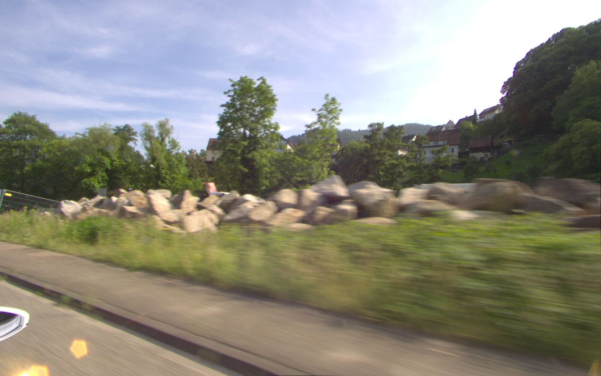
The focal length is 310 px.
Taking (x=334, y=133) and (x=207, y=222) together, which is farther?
(x=334, y=133)

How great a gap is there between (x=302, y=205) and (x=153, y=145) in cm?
3206

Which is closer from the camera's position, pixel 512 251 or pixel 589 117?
pixel 512 251

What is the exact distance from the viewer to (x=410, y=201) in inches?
320

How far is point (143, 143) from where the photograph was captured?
128ft

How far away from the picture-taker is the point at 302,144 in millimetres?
28366

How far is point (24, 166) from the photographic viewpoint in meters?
42.4

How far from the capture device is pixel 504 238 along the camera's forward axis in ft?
15.6

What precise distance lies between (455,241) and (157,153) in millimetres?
37583

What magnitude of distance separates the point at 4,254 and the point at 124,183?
30950 millimetres

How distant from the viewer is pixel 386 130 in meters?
70.4

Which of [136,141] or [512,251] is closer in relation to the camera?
[512,251]

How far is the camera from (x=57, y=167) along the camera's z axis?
124 ft

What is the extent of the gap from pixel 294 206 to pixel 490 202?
563 cm

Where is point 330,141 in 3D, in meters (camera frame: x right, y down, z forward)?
(2.76, -4.70, 28.76)

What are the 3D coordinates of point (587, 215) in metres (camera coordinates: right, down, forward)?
(5.57, 0.41, 5.97)

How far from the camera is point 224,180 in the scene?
34379 millimetres

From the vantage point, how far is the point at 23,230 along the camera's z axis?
1100 cm

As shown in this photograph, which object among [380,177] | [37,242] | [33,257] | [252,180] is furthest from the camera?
[380,177]

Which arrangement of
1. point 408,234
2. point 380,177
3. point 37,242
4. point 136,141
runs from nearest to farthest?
point 408,234 → point 37,242 → point 136,141 → point 380,177

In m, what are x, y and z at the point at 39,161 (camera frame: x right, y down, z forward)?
(-31.19, -3.69, 36.66)

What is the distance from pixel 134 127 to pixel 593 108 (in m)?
81.5

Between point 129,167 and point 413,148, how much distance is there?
178 feet
